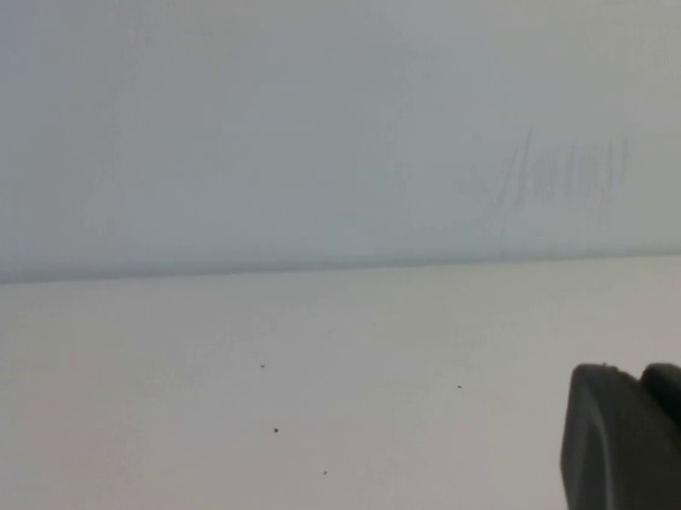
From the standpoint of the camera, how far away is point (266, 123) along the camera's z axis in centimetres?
62.2

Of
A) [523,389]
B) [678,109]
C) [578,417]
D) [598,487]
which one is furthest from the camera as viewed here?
[678,109]

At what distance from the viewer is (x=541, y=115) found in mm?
638

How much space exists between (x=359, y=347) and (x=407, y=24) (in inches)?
10.62

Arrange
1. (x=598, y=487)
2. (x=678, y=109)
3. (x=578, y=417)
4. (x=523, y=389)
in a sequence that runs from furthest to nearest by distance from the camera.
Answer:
1. (x=678, y=109)
2. (x=523, y=389)
3. (x=578, y=417)
4. (x=598, y=487)

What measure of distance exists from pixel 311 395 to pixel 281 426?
0.124ft

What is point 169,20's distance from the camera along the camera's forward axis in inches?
22.95

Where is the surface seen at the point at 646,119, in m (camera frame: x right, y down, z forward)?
(0.272, -0.121, 0.647)

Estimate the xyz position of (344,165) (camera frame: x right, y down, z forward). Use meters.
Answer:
(0.004, -0.079, 0.641)

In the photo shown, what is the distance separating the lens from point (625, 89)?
2.083 feet

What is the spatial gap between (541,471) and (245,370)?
20.9 centimetres

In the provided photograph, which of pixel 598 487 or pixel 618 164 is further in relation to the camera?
pixel 618 164

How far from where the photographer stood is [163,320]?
1.911 feet

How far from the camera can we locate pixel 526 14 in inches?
23.70

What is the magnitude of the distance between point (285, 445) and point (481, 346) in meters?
0.174

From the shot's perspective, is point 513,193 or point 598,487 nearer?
point 598,487

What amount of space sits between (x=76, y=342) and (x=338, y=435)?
233 millimetres

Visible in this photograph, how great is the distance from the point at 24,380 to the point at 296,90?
308 millimetres

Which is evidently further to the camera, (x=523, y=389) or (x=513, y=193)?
(x=513, y=193)

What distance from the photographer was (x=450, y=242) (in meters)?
0.676

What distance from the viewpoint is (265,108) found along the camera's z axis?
2.021 ft

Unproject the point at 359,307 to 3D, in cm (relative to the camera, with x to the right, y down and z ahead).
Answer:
(1.5, 4.3, 59.5)

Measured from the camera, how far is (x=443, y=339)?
535 mm
